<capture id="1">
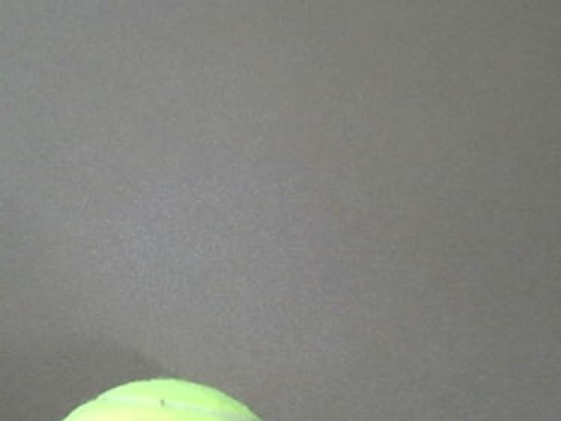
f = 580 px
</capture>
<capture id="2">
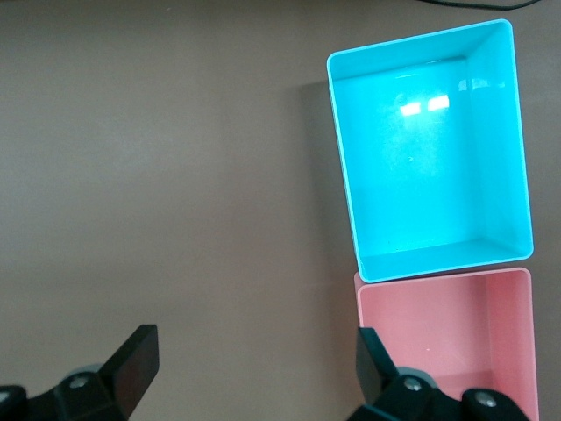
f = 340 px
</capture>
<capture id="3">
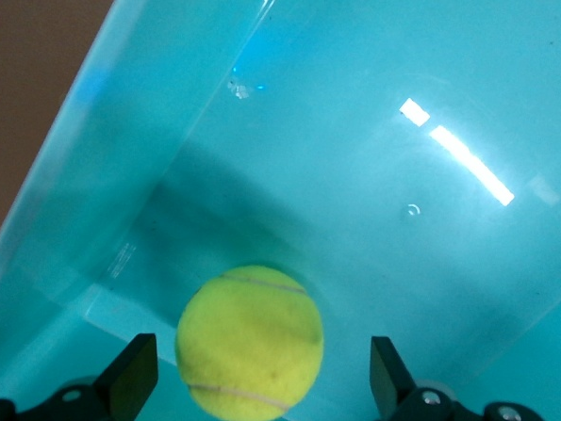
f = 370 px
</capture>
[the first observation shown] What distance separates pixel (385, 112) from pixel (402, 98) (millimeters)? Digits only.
8
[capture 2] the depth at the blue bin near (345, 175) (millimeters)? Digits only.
485
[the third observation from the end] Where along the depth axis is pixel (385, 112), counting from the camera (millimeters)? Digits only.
202
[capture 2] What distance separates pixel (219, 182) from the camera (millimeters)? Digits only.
583
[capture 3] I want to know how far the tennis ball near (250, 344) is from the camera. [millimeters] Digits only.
157
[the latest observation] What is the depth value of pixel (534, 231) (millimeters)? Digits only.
187
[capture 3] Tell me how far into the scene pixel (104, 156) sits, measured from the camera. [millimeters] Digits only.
95
